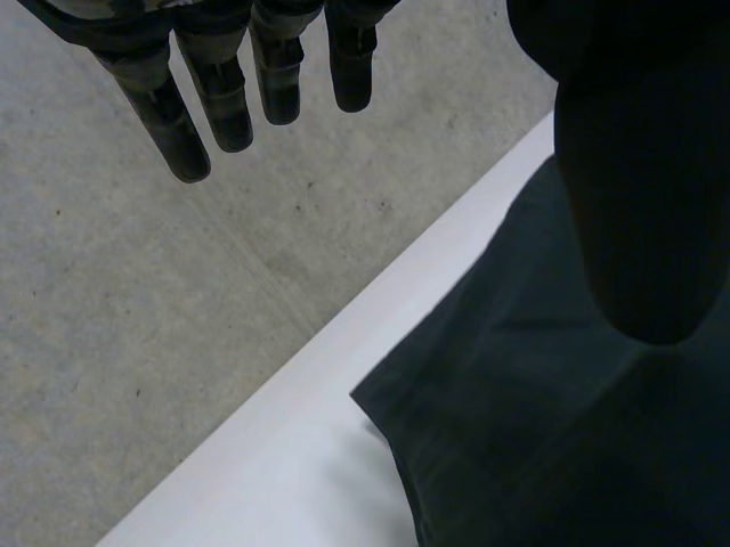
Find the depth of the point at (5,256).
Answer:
approximately 48.6 cm
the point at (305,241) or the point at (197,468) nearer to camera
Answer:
the point at (197,468)
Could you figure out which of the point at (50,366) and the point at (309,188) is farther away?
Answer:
the point at (309,188)
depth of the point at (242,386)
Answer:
approximately 58.6 cm
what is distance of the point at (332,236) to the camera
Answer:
approximately 65.4 cm
